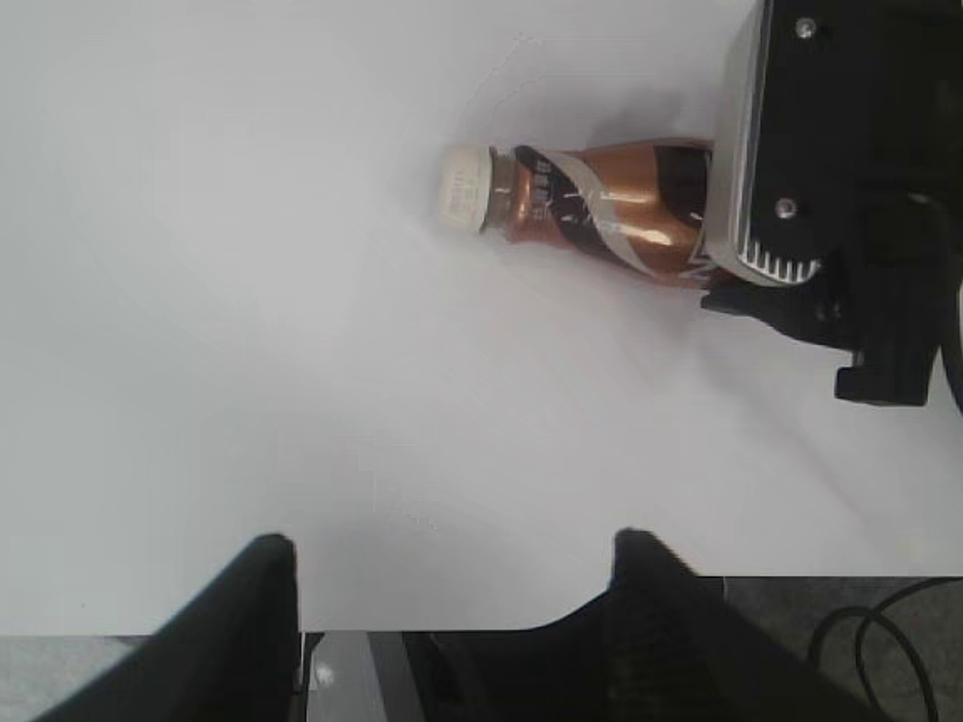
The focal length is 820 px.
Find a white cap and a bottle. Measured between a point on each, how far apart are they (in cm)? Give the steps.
White cap: pixel (466, 171), depth ≈ 30.8 cm
Bottle: pixel (627, 205), depth ≈ 30.8 cm
Offset across the image ≈ 6.1 cm
Depth offset = 30.8 - 30.8 = 0.0 cm
Straight-line distance = sqrt(offset across the image^2 + depth offset^2) = sqrt(6.1^2 + 0.0^2) = 6.1 cm
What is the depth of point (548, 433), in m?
0.359
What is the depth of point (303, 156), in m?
0.332
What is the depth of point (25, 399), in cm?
32.2
